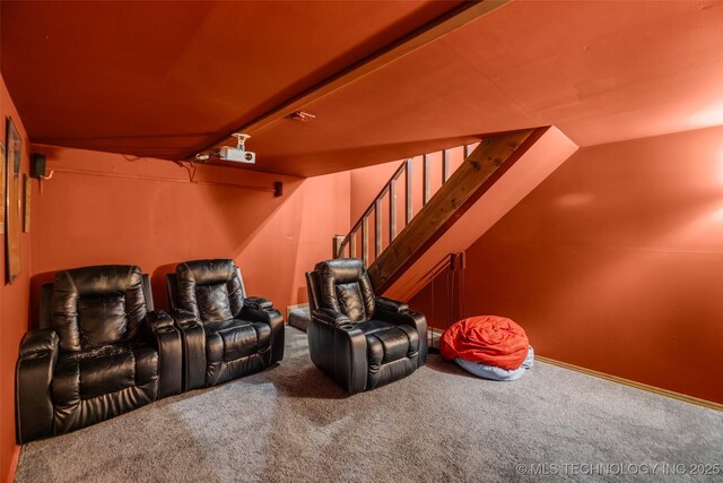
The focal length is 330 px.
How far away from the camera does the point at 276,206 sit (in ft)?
14.7

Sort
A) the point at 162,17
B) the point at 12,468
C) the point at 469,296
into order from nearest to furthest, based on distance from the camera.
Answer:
the point at 162,17 < the point at 12,468 < the point at 469,296

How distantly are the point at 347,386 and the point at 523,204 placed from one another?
2.61 m

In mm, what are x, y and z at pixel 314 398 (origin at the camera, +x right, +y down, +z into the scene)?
(-378, 1265, 2625)

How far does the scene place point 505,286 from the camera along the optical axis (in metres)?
3.72

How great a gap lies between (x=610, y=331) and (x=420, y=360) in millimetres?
1765

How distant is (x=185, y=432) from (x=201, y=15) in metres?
2.39

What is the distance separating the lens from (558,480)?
1.79 m

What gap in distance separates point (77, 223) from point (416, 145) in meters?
3.22

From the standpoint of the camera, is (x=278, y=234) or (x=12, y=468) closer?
(x=12, y=468)

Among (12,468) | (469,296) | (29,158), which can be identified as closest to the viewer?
(12,468)

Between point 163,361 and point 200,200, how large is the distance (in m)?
1.94

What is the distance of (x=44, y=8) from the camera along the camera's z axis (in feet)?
3.72

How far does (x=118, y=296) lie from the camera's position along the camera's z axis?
9.45ft

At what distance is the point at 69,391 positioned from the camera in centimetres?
212

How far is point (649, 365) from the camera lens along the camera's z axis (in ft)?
9.24

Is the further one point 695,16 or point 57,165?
point 57,165

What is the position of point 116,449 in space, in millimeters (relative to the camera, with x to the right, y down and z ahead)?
(-1503, 1277, 2002)

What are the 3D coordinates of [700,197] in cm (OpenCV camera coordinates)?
(266, -35, 256)

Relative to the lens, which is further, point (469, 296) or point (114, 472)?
point (469, 296)

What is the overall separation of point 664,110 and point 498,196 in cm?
128

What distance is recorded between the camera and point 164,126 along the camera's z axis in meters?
2.43

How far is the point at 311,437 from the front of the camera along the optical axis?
2127mm
